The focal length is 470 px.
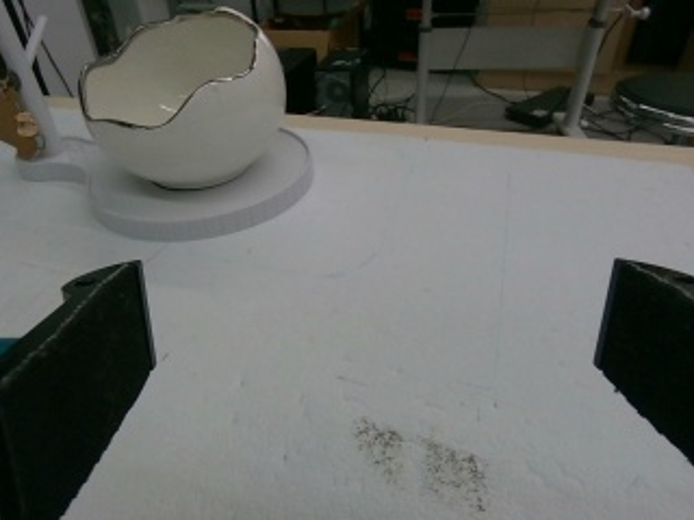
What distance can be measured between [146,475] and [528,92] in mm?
2569

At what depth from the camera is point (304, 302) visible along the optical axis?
248 millimetres

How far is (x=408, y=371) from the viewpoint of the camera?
211mm

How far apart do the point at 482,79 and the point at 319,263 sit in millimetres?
2484

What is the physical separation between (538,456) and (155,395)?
15.8 centimetres

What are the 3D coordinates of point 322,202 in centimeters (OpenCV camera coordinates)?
(-1.8, -4.0, 33.0)

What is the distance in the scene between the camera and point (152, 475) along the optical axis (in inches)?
6.82

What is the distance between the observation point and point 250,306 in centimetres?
24.7

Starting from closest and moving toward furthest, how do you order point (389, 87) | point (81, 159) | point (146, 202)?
point (146, 202) < point (81, 159) < point (389, 87)

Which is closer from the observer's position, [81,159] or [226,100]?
[226,100]

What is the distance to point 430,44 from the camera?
1803mm

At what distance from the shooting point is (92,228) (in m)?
0.311

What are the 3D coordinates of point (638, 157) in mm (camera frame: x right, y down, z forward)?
(250, -89, 416)

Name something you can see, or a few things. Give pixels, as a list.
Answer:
- white eggshell-shaped bowl (181, 102)

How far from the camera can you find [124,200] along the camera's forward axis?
31.2cm

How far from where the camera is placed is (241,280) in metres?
0.263

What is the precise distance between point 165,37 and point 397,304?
26.1 cm

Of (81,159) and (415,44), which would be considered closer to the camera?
(81,159)
